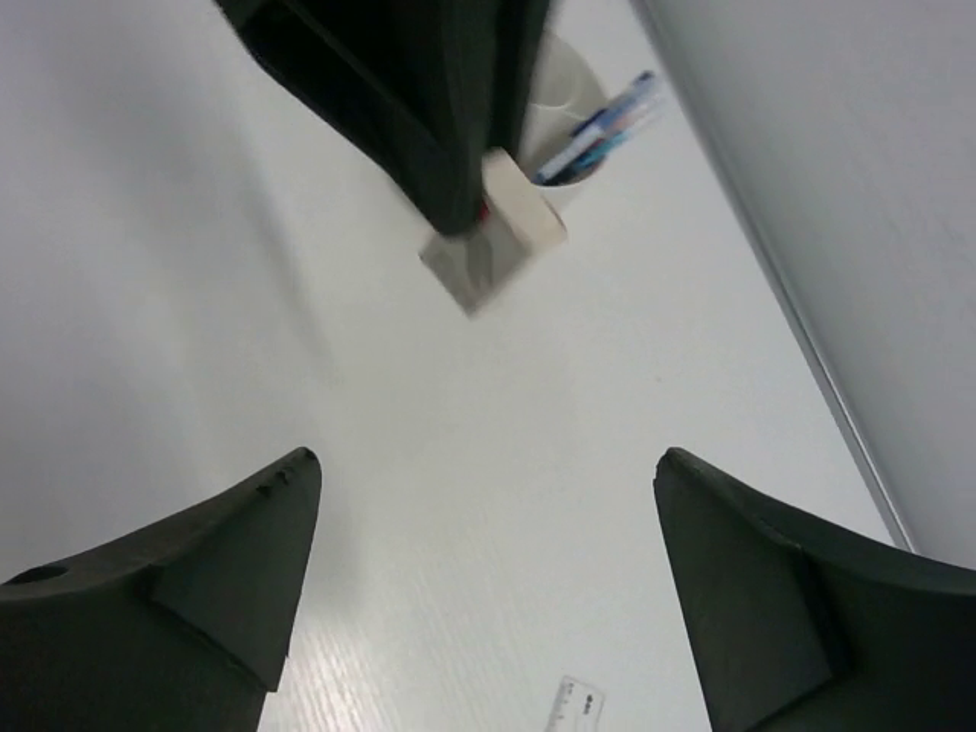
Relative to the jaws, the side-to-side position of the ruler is 0.056 m right.
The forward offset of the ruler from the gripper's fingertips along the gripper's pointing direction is 0.015 m.
